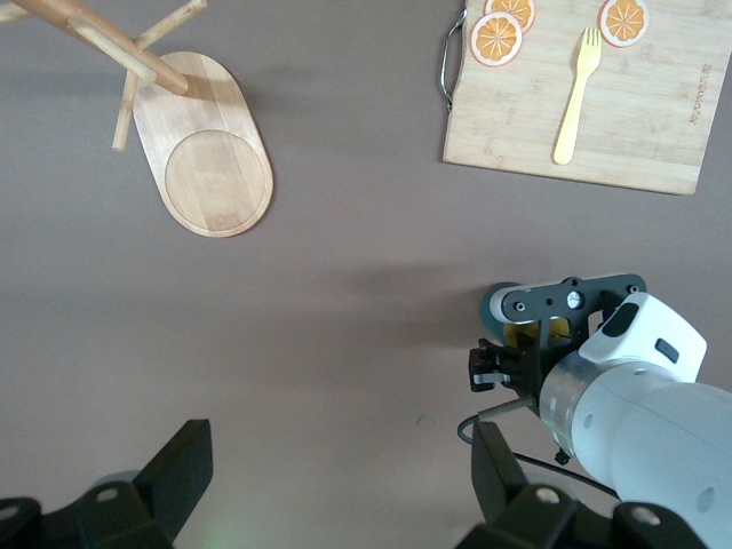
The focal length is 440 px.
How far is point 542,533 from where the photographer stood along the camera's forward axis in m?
0.093

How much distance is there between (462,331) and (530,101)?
0.991 ft

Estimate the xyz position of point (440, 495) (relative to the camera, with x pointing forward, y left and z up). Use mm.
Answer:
(653, -106, -320)

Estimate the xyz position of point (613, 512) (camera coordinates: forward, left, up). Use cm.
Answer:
(10.0, -5.6, -5.3)

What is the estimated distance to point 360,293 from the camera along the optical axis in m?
0.586

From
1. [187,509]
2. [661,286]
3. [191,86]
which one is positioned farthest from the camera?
[661,286]

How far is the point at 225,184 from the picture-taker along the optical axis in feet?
1.771

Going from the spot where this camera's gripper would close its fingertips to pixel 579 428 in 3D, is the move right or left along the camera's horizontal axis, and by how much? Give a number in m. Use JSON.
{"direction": "right", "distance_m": 0.142}

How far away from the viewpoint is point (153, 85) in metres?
0.514

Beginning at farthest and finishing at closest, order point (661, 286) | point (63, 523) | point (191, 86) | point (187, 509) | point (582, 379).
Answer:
1. point (661, 286)
2. point (191, 86)
3. point (582, 379)
4. point (187, 509)
5. point (63, 523)

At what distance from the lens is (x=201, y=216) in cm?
54.6

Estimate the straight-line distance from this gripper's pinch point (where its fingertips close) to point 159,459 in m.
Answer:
0.064

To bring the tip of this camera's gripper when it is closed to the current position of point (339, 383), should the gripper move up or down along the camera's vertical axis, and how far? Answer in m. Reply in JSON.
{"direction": "down", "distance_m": 0.081}

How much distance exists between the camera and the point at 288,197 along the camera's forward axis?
0.557 meters

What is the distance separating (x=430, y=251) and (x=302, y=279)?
6.73 inches

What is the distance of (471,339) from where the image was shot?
0.606m

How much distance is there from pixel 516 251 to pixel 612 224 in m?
0.134

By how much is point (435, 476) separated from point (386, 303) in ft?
0.892

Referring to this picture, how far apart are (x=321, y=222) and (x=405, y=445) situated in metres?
0.337

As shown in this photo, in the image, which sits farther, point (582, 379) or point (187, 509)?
point (582, 379)

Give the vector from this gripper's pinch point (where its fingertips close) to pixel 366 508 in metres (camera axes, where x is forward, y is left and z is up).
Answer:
(0.487, -0.006, -0.276)

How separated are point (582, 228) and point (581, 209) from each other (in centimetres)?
2.4

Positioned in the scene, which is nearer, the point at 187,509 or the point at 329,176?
the point at 187,509

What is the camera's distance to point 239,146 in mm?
532

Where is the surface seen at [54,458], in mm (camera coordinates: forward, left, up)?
(613, 440, -249)

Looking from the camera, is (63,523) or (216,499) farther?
(216,499)

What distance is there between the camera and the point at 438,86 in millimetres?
539
